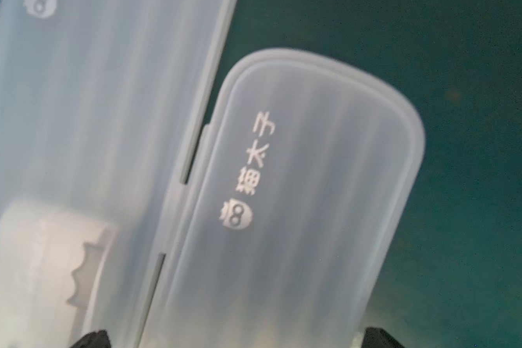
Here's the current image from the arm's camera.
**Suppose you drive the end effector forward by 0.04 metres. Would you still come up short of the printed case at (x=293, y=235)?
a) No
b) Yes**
a)

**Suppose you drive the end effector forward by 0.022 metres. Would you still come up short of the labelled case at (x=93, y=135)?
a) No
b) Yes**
b)

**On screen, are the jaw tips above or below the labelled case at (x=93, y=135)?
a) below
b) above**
a)

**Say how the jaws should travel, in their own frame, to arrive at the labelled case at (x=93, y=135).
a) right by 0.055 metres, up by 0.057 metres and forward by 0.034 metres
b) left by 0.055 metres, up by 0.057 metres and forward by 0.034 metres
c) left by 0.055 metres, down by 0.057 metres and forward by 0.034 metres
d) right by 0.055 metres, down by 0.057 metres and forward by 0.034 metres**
b)

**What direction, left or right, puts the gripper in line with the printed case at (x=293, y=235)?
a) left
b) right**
b)

